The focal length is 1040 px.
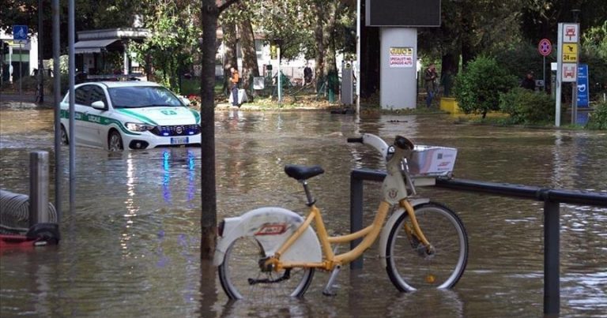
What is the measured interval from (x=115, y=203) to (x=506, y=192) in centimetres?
658

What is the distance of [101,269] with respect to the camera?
8.32 meters

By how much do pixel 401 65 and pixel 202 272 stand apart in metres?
30.4

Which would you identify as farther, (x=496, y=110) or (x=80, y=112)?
(x=496, y=110)

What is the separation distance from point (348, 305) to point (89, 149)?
14.3m

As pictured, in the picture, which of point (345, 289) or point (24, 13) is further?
point (24, 13)

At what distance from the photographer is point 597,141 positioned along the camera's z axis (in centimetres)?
2272

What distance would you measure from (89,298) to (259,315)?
4.22ft

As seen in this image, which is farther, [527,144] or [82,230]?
[527,144]

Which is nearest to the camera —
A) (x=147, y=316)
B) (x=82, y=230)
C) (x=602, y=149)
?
(x=147, y=316)

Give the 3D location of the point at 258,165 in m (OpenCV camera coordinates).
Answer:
(-0.76, 0.11, 17.34)

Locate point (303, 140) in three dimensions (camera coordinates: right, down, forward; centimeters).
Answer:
(1, -40, 2292)

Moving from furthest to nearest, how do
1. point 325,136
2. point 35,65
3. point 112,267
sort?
point 35,65 > point 325,136 > point 112,267

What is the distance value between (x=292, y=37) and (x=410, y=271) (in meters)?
66.8

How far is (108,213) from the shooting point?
1166 cm

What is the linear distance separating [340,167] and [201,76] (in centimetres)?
841

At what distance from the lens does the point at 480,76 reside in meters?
31.8

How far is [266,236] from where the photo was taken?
6.94m

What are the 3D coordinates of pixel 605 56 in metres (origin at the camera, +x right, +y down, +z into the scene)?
(11.58, -3.95, 39.84)

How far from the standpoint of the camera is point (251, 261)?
315 inches

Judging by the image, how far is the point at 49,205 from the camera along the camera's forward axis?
31.4ft

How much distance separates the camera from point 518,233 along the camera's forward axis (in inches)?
408

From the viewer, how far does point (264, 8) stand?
44438 millimetres
